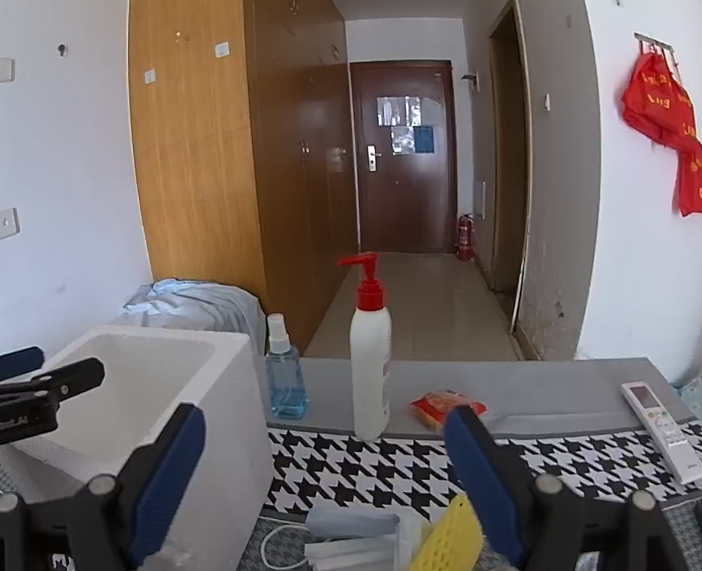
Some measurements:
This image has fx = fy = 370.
In camera coordinates, the yellow sponge at column 435, row 555 has a depth of 186 mm.
In camera coordinates, the point at column 616, row 215 has a depth of 1055 mm.
In camera coordinates, the houndstooth worktop at column 360, row 467 has a depth of 344 mm.
In camera coordinates, the point at column 498, row 163 has a depth of 2455 mm.
In camera coordinates, the point at column 164, row 34 has a depth of 1160 mm.
In camera coordinates, the point at column 600, row 333 has a depth of 1205 mm.
The distance between the camera and the point at column 584, row 434 comes out to 348 mm.
A straight line from the yellow sponge at column 435, row 555 to the houndstooth worktop at column 360, row 467 would be 165 mm long.
